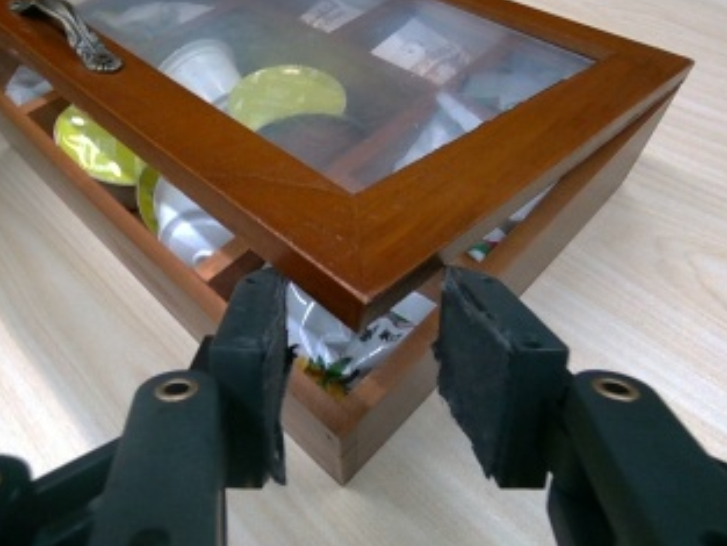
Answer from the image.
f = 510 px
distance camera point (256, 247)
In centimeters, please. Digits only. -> 10.8
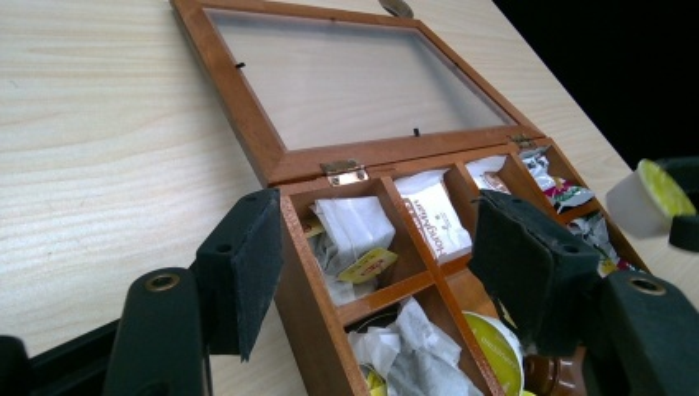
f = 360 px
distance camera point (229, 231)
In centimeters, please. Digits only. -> 7.8
